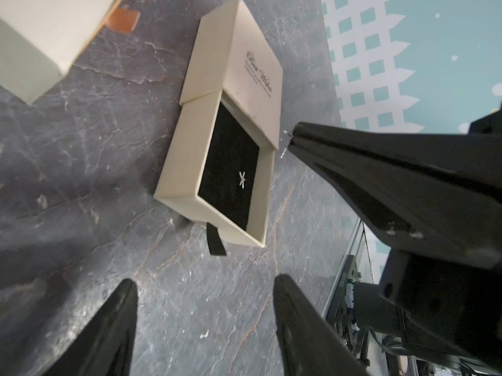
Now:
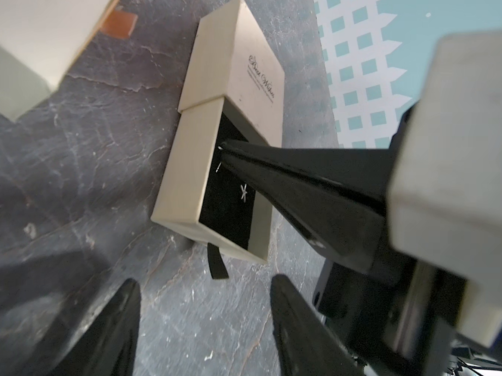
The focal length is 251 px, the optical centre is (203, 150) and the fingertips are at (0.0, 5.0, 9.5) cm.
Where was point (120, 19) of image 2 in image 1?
[125, 16]
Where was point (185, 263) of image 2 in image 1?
[183, 245]
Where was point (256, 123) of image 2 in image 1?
[253, 115]
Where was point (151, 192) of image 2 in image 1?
[152, 176]
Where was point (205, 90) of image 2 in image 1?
[204, 84]
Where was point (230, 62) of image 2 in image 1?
[227, 58]
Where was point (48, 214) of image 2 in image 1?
[57, 188]
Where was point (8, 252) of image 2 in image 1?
[23, 218]
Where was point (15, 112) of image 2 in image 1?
[31, 96]
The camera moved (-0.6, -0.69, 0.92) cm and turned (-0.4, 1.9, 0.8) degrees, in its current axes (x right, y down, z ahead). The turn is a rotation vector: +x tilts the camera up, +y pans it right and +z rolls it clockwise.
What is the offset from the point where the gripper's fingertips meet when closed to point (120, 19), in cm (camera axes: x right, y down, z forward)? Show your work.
Match in image 1: (125, 16)
Lens distortion: small
Corrected for the turn = (125, 16) rotated by (0.4, -1.9, -0.8) degrees = (114, 13)
Shift in x = 114 − 120 = -6 px, too small to triangulate
Depth ≈ 9.7 cm
Right of the camera ≈ -3.2 cm
Down from the camera ≈ -4.7 cm
Offset = (right, down, depth) − fingertips = (-3.2, -4.7, 9.7) − (0.0, 5.0, 9.5) = (-3.2, -9.7, 0.2) cm
Is that point where the fingertips would close? no
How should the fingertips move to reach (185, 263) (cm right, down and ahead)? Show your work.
Match in image 1: (183, 245)
Lens distortion: small
Corrected for the turn = (183, 245) rotated by (0.4, -1.9, -0.8) degrees = (176, 244)
Shift in y = 244 − 263 = -19 px
Pixels from centre = 244 − 150 = 94 px
Depth = (focal length × move down − pixels from centre × move ahead) ÷ shift = (251 × (-0.69) − 94 × 0.92) ÷ (-19) = (-173.19 − 86.48) ÷ (-19) = -259.67 ÷ (-19) = 13.7 cm
Right of the camera ≈ -1.0 cm
Down from the camera ≈ 5.8 cm
Offset = (right, down, depth) − fingertips = (-1.0, 5.8, 13.7) − (0.0, 5.0, 9.5) = (-1.0, 0.8, 4.2) cm
Is that point where the fingertips would close? no
